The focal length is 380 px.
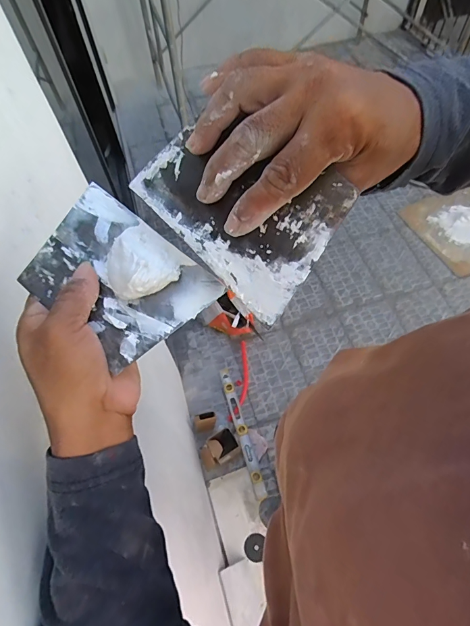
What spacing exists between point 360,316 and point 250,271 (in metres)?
2.24

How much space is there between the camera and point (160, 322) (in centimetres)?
26.6

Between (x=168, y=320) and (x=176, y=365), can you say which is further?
(x=176, y=365)

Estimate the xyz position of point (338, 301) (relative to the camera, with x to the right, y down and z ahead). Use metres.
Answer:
(0.650, -0.074, 2.370)

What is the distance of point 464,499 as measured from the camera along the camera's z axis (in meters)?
0.18

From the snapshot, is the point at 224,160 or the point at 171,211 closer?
the point at 224,160

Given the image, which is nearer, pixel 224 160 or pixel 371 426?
pixel 224 160

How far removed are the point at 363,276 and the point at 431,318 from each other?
0.48 meters

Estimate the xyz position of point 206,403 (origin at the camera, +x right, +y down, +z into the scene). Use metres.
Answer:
(-0.154, 0.488, 2.030)

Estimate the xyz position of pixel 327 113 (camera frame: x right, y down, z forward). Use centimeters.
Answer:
(4.7, -10.1, 19.0)

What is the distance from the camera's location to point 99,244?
0.29m

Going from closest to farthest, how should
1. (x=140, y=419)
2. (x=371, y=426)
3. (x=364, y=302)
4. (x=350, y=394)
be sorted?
1. (x=371, y=426)
2. (x=350, y=394)
3. (x=140, y=419)
4. (x=364, y=302)

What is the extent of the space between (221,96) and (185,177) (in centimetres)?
5.7

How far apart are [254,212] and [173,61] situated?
8.215ft

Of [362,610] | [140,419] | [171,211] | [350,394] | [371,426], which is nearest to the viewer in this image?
[362,610]

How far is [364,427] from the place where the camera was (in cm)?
29.3

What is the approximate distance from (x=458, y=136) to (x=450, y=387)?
0.16 metres

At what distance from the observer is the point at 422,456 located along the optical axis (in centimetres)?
21.9

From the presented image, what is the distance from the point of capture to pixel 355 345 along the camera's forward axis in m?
2.20

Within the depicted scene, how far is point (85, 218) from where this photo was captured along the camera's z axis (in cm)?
30.2

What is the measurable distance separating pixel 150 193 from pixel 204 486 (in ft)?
5.66

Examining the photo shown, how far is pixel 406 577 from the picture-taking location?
181mm

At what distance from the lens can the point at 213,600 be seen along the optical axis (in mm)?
1260
